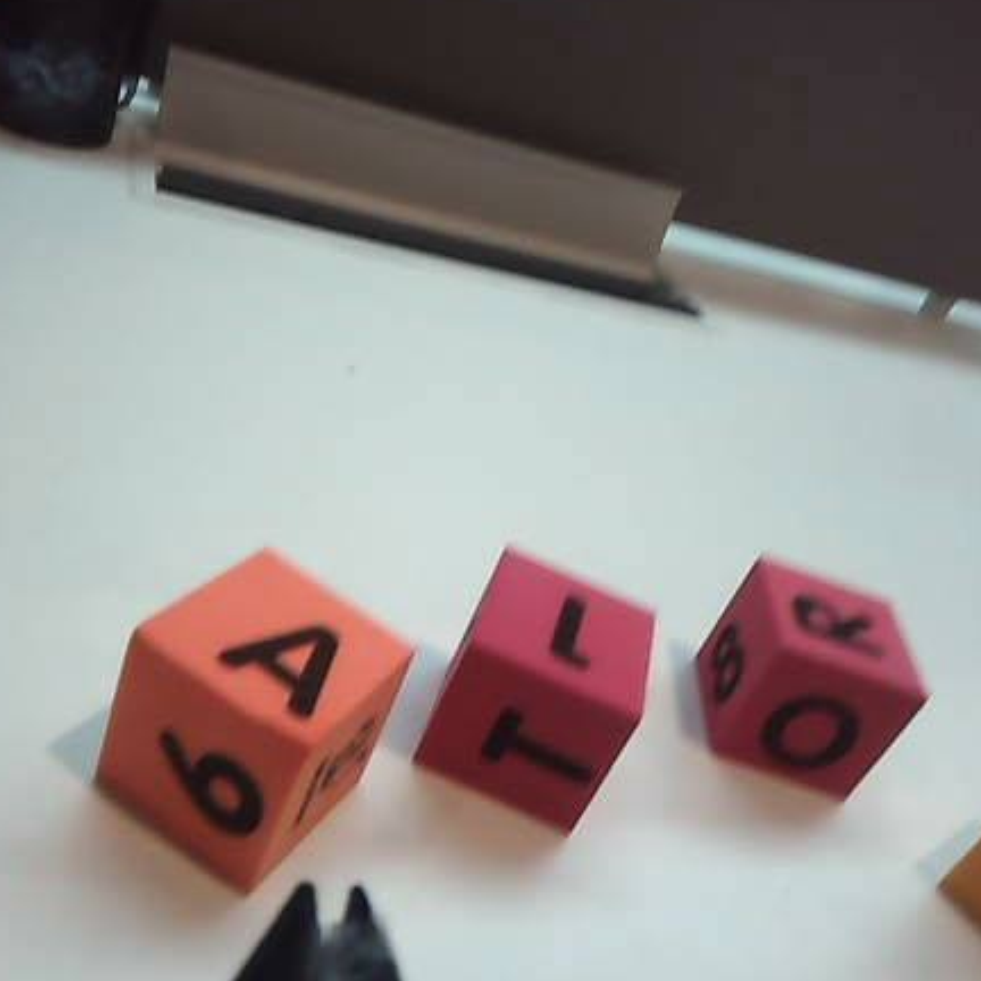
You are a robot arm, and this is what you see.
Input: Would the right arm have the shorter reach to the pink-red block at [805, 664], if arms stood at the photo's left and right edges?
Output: yes
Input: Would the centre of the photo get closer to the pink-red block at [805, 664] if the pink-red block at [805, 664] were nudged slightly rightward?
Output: no
